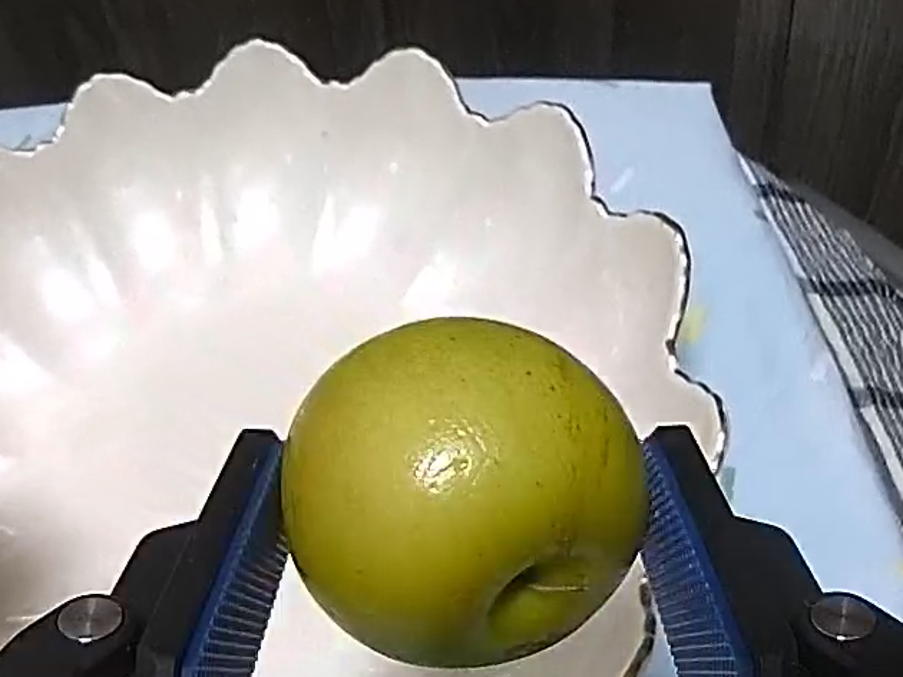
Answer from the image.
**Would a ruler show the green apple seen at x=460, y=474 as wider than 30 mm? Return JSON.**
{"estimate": true}

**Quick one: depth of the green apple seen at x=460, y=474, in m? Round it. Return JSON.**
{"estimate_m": 0.09}

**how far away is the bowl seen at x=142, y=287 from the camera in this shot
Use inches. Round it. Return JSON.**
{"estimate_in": 13}

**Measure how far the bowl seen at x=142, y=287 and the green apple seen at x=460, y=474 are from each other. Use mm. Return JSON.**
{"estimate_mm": 254}

